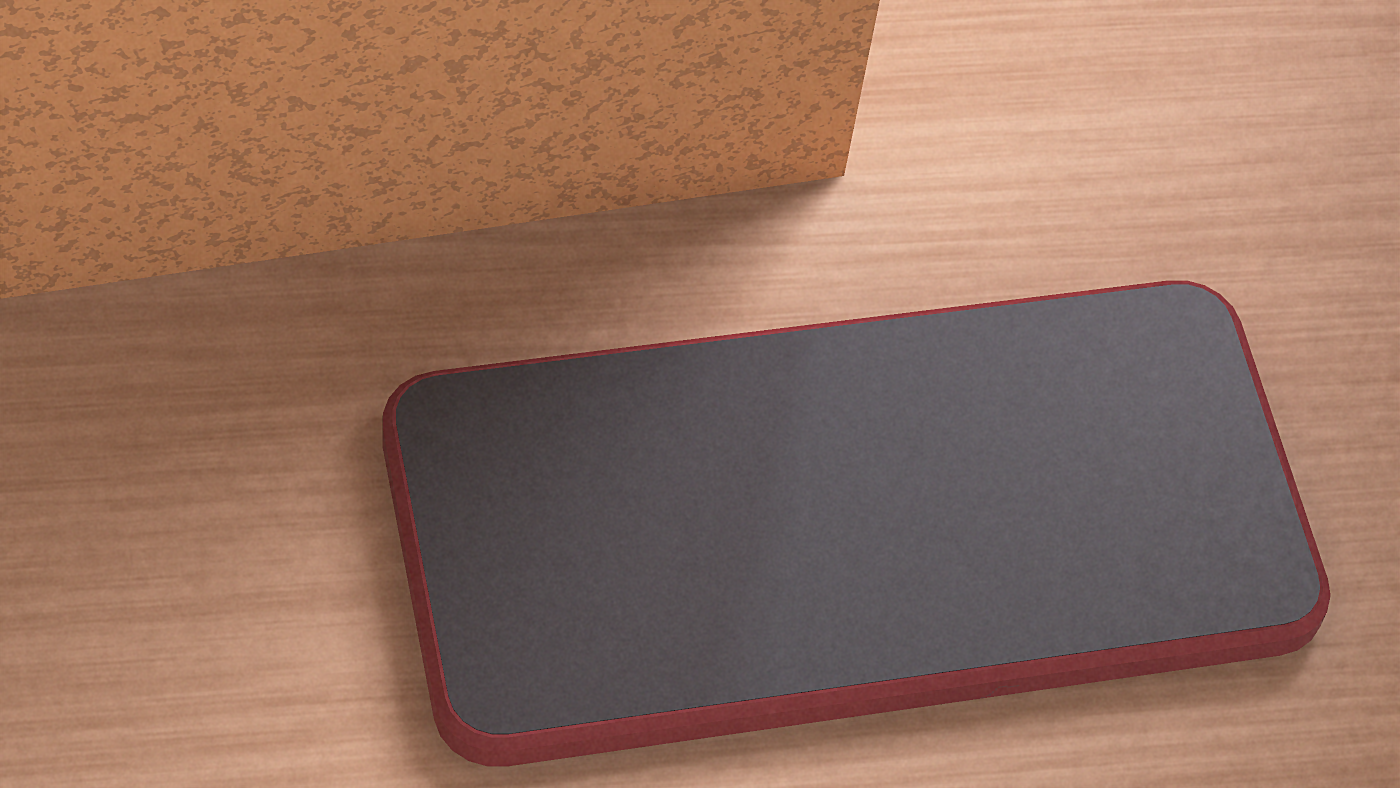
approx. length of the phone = 0.141m
